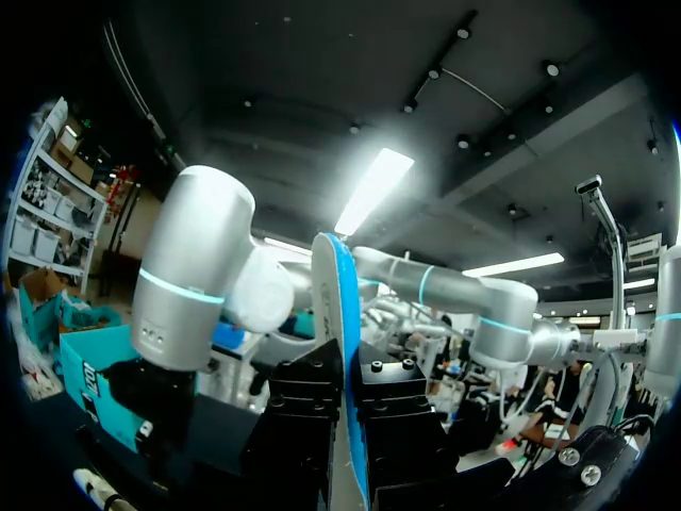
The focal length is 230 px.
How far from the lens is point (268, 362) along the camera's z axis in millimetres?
1248

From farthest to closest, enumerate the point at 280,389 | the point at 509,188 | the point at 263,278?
the point at 509,188
the point at 263,278
the point at 280,389

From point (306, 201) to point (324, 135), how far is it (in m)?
1.473

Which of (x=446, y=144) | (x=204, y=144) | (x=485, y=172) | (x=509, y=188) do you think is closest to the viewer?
(x=485, y=172)

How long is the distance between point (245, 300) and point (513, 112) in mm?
2175

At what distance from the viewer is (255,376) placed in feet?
5.072

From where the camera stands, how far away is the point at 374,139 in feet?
6.855

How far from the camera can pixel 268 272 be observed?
0.713ft

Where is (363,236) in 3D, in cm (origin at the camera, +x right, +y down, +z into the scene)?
(30.2, -46.4, 418.6)

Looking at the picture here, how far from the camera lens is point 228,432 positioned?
0.445 meters

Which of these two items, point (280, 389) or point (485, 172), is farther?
point (485, 172)

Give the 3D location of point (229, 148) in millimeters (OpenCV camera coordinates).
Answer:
(-1681, -1615, 2598)

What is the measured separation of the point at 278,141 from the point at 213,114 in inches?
39.05

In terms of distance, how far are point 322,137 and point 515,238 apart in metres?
2.983

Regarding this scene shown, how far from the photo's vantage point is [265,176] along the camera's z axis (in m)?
3.114

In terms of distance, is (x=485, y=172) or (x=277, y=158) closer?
(x=485, y=172)

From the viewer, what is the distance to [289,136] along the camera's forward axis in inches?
90.03

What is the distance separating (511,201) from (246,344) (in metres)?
3.217

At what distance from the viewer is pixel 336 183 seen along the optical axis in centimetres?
293.9

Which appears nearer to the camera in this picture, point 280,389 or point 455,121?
point 280,389

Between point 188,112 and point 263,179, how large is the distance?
1650 mm

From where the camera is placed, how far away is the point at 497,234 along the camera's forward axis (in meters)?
2.701

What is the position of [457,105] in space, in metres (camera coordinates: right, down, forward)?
(0.924, -1.311, 1.392)
